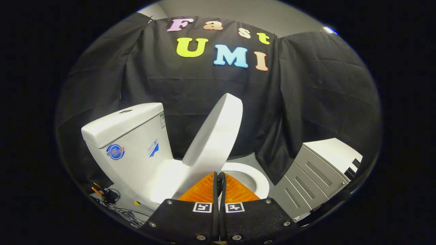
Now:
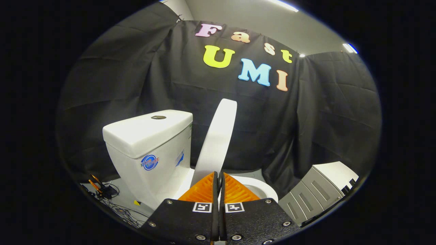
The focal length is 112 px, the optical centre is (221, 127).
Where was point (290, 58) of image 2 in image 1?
[267, 39]
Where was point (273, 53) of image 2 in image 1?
[248, 36]
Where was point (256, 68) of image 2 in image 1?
[231, 52]
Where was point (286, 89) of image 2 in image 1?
[266, 68]
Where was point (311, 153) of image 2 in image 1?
[303, 131]
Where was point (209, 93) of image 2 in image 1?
[186, 82]
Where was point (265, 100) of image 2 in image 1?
[245, 81]
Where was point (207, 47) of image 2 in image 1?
[179, 39]
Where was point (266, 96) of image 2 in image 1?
[246, 77]
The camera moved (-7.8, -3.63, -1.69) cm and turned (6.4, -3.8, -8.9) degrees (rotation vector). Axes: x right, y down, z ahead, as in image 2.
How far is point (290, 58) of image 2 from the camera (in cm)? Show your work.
In image 1: (267, 39)
Lens distortion: too large to triangulate
Estimated depth ≈ 104.1 cm
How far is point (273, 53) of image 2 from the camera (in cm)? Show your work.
In image 1: (248, 36)
Lens distortion: too large to triangulate
Estimated depth ≈ 100.1 cm
